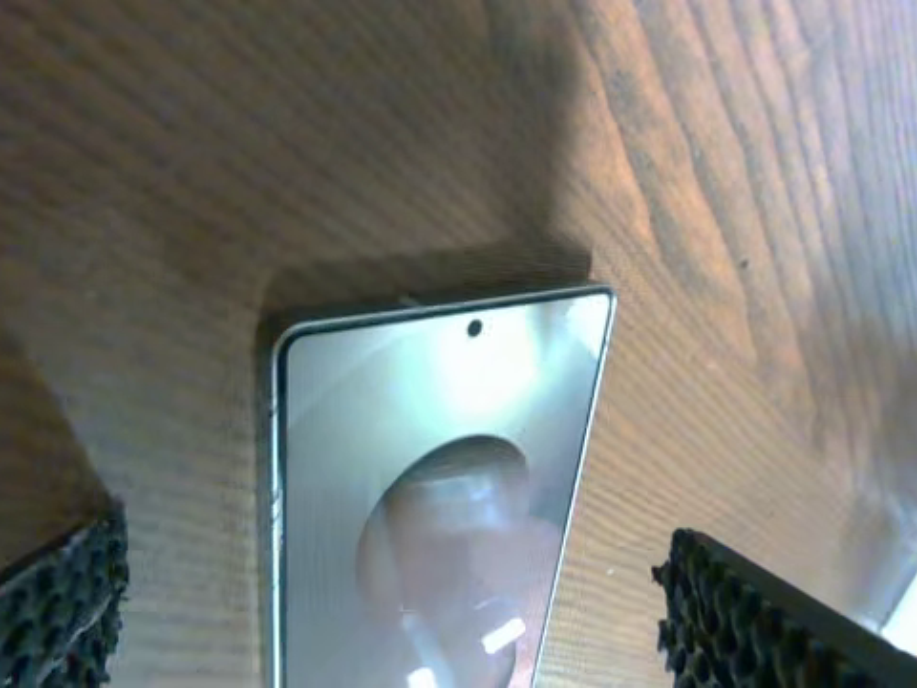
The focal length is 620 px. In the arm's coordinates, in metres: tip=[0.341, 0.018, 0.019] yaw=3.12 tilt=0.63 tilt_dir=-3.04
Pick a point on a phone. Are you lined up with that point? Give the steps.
Phone: pixel (432, 499)
Spot straight below the gripper: (331, 494)
Gap right in the picture: about 0.022 m
Gap up in the picture: about -0.011 m
Picture right, in the arm's axes = (cos(yaw), sin(yaw)) = (cos(3.12), sin(3.12)) = (-1.000, 0.022)
Picture up, in the arm's axes = (-sin(yaw), cos(yaw)) = (-0.022, -1.000)
Move = gap right * picture right + gap up * picture up = 0.022 * (-1.000, 0.022) + (-0.011) * (-0.022, -1.000) = (-0.022, 0.011) m
Target = tip + move = (0.341, 0.018) + (-0.022, 0.011) = (0.319, 0.029) m
Distance to move = sqrt((-0.022)^2 + 0.011^2) = 0.025 m
Lined up (within 0.02 m)? 0.025 >= 0.02, so no
